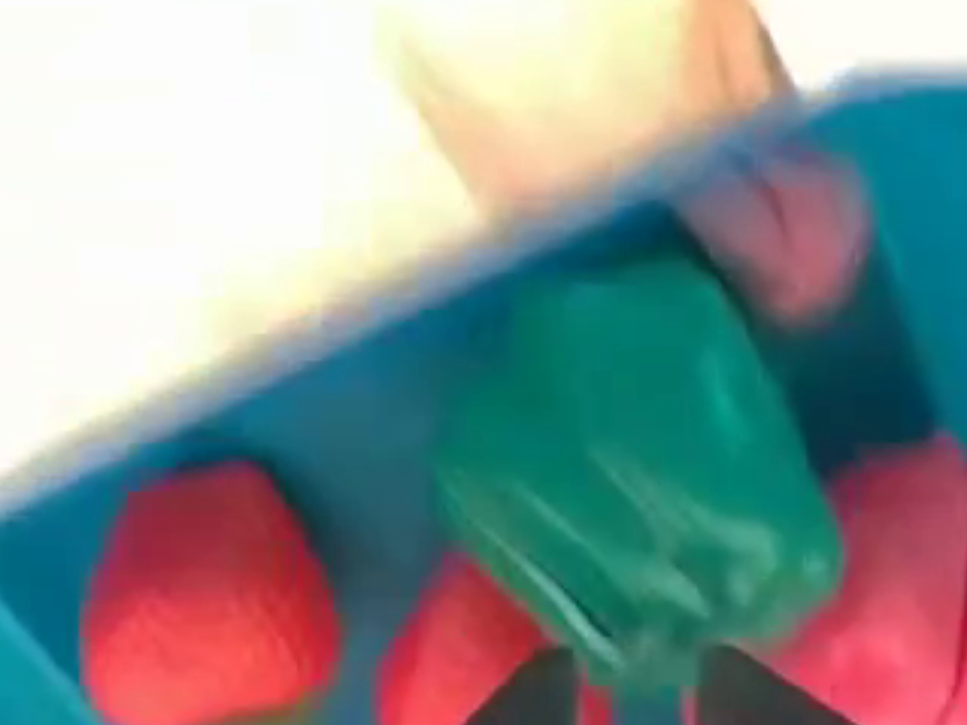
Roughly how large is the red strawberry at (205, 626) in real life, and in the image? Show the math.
True size: about 4.0 cm
Edge pixels: (169, 479), (230, 723)
Size in the image = sqrt((230 - 169)^2 + (723 - 479)^2) = 252 px
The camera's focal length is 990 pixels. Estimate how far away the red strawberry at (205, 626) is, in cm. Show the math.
Distance = focal length * true size / size in the image = 990 * 4.0 / 252 = 15.7 cm
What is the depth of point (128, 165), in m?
0.148
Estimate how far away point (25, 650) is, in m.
0.186
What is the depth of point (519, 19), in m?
0.134
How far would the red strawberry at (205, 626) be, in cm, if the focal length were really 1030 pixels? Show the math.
Distance = focal length * true size / size in the image = 1030 * 4.0 / 252 = 16.3 cm
